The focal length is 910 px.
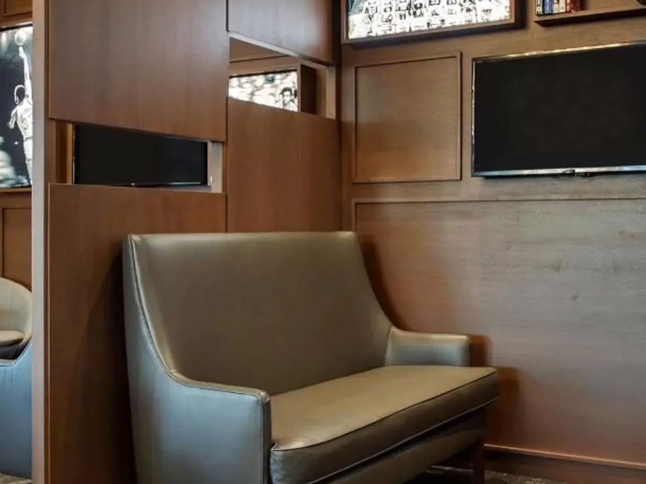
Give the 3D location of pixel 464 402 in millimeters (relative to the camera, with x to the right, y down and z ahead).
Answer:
(590, 681, 3939)

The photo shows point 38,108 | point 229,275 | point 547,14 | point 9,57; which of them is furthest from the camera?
point 9,57

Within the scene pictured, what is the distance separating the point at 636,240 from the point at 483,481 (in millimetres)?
1305

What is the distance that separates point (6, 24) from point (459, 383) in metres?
4.11

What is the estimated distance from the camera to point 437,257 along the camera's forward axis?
4.70 m

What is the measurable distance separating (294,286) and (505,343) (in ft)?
3.91

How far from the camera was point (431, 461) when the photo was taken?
12.0ft

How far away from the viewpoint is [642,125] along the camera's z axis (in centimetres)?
422

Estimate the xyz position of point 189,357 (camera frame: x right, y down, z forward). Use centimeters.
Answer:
(-49, 42, 328)

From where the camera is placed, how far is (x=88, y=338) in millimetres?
3177

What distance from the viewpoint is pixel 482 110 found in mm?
4544

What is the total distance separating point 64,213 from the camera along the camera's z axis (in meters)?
3.06

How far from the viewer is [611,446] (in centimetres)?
432

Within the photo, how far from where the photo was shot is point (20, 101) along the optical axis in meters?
6.03

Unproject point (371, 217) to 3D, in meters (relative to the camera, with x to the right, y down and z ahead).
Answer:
(0.25, -0.13, 4.87)

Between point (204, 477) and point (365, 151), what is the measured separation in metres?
2.34

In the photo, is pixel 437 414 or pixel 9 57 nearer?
pixel 437 414

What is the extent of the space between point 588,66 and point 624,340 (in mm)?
1273

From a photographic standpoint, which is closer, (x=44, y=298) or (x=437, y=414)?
(x=44, y=298)

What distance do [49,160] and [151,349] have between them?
74 cm

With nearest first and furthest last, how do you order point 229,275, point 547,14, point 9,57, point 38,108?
point 38,108, point 229,275, point 547,14, point 9,57

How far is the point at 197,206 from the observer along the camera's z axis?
378 cm

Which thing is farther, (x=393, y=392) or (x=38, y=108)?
(x=393, y=392)
